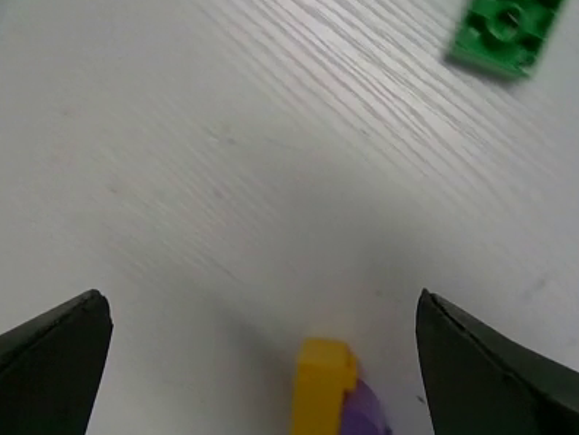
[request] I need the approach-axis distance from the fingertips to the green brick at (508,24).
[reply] about 11.2 centimeters
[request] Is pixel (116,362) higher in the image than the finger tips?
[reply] no
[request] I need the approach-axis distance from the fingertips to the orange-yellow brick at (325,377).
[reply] about 1.9 centimeters
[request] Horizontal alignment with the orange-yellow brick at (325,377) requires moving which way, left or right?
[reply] right
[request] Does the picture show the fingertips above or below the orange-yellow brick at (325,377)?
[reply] above
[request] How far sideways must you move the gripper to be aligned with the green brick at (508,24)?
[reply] right 8.7 centimeters
